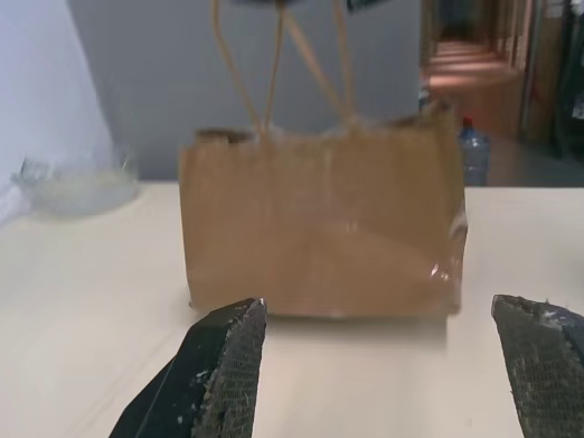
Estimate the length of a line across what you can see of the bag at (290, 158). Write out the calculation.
Physical size: about 19.9 cm
Opposite edges: (180, 157), (461, 160)
Apparent size = sqrt((461 - 180)^2 + (160 - 157)^2) = 281 px
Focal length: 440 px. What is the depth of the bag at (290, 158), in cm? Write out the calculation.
Distance = focal length * physical size / apparent size = 440 * 19.9 / 281 = 31.2 cm
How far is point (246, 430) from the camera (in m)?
0.083
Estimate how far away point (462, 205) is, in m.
0.309
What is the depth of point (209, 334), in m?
0.076
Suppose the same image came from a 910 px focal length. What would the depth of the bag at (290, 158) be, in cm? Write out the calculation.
Distance = focal length * physical size / apparent size = 910 * 19.9 / 281 = 64.4 cm
